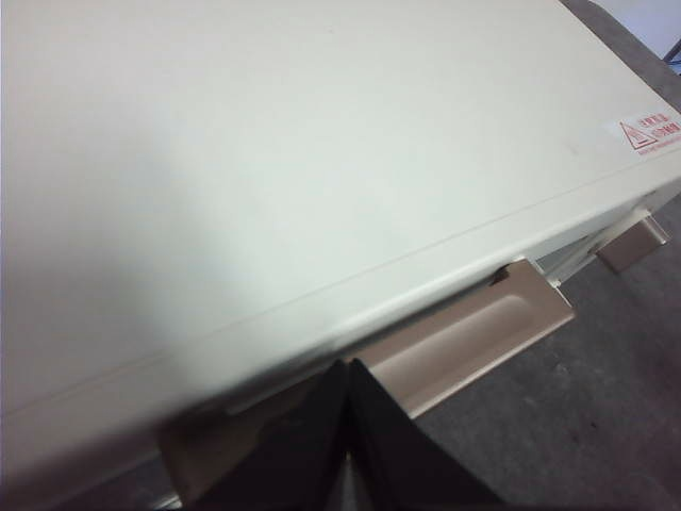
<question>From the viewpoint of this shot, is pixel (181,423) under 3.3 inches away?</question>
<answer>No.</answer>
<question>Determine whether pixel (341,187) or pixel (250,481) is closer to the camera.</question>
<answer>pixel (250,481)</answer>
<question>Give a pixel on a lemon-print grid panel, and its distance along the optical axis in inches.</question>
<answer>Lemon-print grid panel not visible.</answer>
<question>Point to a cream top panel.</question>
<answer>(299,160)</answer>
